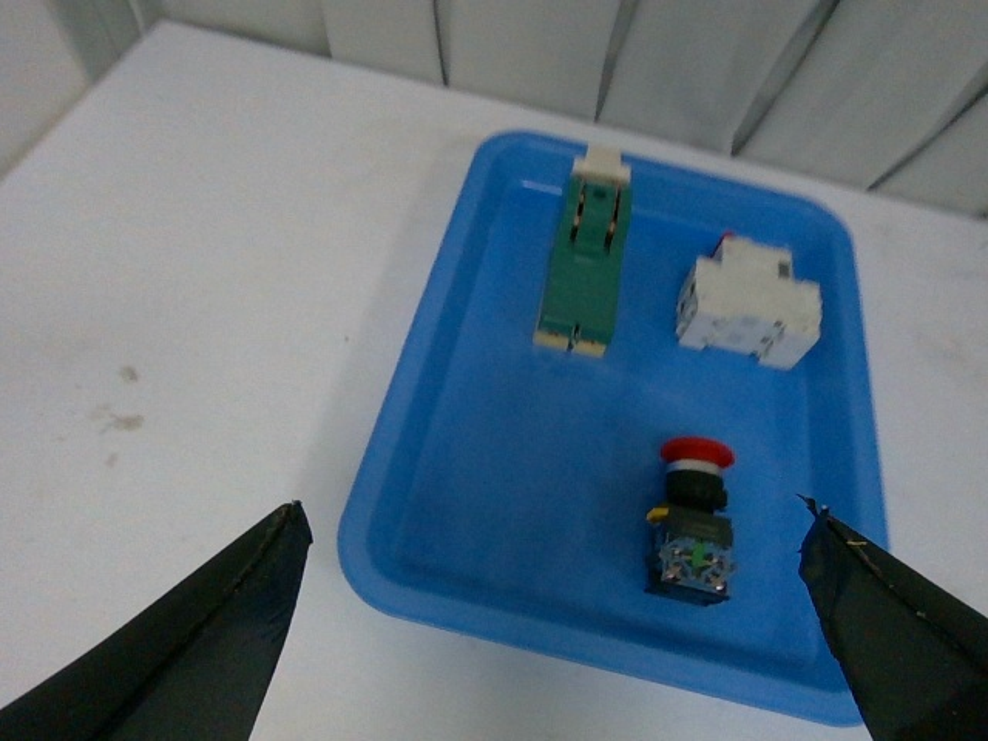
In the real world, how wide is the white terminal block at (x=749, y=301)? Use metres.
I'd estimate 0.080 metres.
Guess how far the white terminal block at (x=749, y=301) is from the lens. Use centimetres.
I'd estimate 35.8 centimetres.
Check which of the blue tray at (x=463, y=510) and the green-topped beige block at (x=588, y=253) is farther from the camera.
The more distant is the green-topped beige block.
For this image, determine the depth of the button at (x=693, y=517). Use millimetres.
Estimated at 290 millimetres.
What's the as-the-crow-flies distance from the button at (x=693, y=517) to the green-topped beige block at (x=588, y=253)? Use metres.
Close to 0.167 metres.
